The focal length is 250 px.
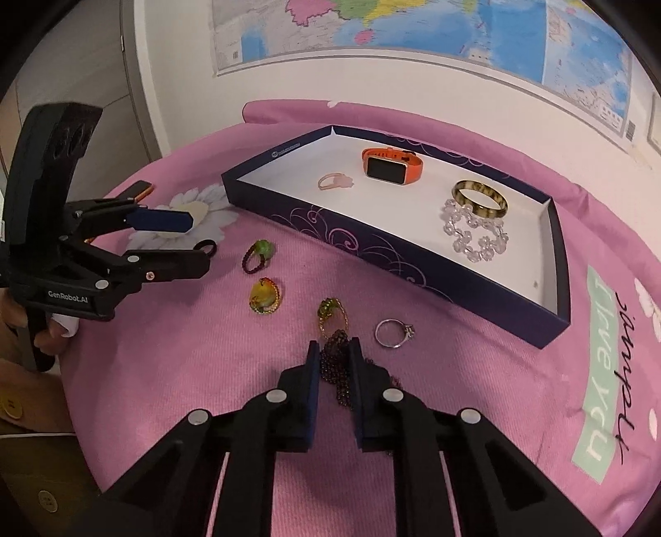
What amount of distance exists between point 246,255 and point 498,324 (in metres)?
0.175

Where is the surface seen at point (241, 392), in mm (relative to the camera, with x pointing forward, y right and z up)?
(116, -47, -55)

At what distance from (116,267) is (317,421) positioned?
12.4cm

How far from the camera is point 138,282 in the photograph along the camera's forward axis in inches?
4.10

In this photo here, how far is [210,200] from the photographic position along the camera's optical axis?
235mm

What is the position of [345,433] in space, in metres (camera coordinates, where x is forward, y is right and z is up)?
(0.103, 0.006, -0.069)

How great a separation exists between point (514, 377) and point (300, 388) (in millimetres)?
120

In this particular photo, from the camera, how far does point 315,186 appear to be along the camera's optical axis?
23.8cm

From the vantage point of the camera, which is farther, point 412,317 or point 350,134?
point 350,134

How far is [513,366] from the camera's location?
0.115m

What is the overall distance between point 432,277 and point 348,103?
0.386 metres

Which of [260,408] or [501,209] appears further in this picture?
[501,209]

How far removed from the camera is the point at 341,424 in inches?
4.18

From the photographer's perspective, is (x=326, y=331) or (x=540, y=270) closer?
(x=326, y=331)

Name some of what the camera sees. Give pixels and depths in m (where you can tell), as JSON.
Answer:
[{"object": "wall map", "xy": [413, 29]}, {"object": "dark beaded bracelet", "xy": [336, 371]}, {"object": "box", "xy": [413, 247], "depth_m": 0.137}]

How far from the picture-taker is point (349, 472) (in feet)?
0.297

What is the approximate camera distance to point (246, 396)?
115 mm

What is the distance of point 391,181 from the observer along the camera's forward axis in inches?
9.35
